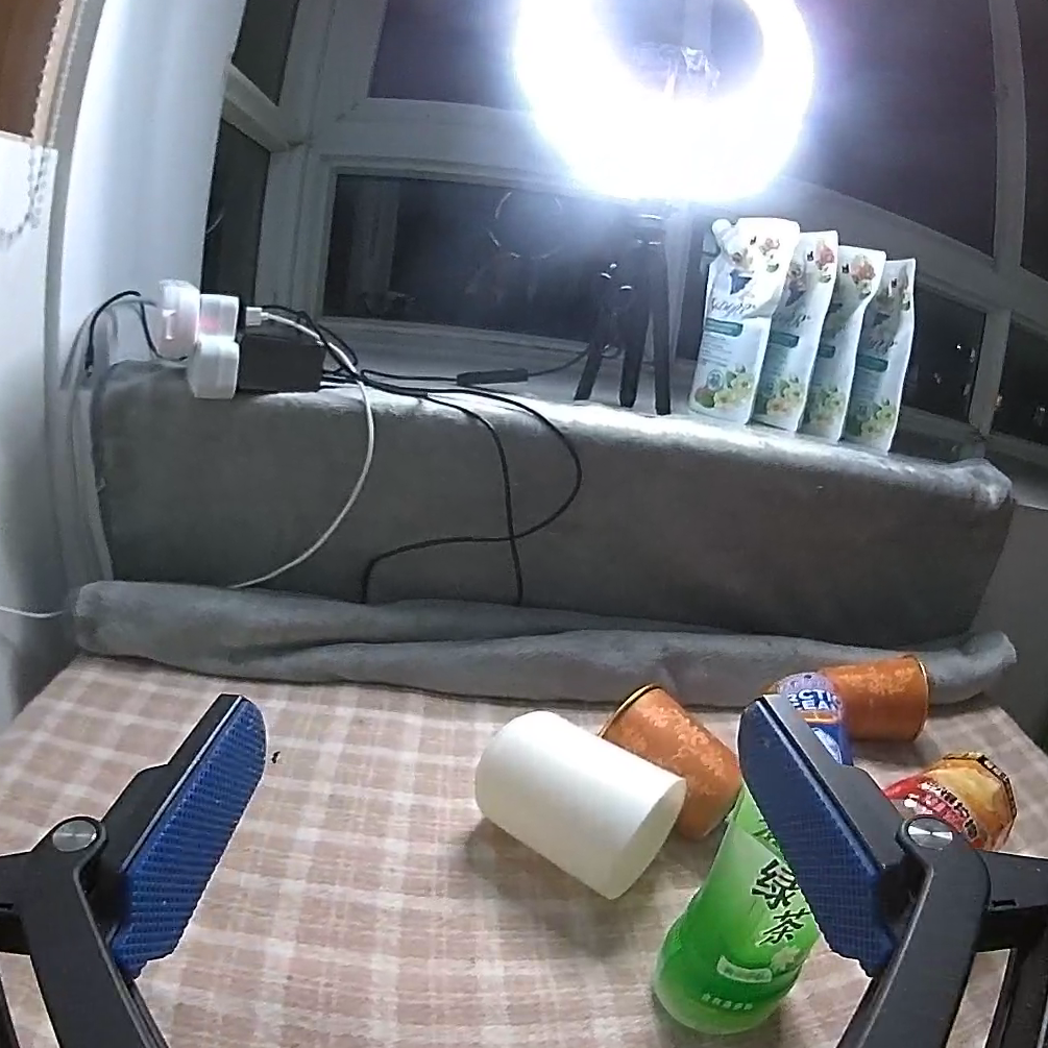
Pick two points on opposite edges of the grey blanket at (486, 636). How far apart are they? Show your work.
True span ≈ 6.8 cm
Edge pixels: (482, 696), (489, 604)
Span in pixels = √((489 - 482)² + (696 - 604)²) = 92 px
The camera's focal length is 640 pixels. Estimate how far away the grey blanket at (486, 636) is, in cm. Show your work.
Distance from the camera = focal length × true span / span in pixels = 640 × 6.8 / 92 = 47.3 cm
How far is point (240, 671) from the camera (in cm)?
42.0
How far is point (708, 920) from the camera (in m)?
0.207
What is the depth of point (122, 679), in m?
0.392
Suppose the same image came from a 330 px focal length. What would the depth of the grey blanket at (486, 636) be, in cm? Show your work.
Distance from the camera = focal length × true span / span in pixels = 330 × 6.8 / 92 = 24.4 cm
